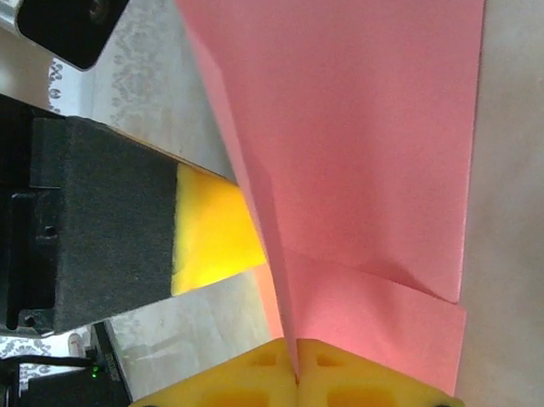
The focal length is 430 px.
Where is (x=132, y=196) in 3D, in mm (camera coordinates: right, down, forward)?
(-36, -2, 112)

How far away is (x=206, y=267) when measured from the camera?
0.116 meters

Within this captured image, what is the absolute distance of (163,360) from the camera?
0.856 ft

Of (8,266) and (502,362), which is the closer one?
(502,362)

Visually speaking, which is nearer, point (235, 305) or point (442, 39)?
point (442, 39)

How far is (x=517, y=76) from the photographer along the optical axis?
0.238 feet

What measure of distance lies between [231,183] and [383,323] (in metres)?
0.056

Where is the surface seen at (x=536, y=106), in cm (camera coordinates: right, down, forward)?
(4.5, -1.7, 7.0)

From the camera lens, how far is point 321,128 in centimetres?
11.5

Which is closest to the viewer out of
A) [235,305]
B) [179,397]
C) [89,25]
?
[179,397]

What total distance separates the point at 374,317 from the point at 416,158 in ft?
0.127

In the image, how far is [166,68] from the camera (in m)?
0.267

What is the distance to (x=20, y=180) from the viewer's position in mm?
120

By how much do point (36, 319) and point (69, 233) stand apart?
2.8cm

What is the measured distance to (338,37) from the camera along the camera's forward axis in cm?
10.6

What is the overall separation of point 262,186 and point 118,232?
1.65 inches

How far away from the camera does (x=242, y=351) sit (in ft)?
0.547

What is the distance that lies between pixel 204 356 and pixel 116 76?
31.8cm

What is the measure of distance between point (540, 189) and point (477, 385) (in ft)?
0.127

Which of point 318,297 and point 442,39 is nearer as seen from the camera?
point 442,39

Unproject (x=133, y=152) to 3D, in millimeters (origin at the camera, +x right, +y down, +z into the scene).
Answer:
(-36, -13, 112)

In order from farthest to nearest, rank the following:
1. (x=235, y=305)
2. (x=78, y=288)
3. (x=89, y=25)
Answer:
(x=235, y=305) → (x=89, y=25) → (x=78, y=288)

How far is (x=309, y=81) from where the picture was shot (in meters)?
0.117
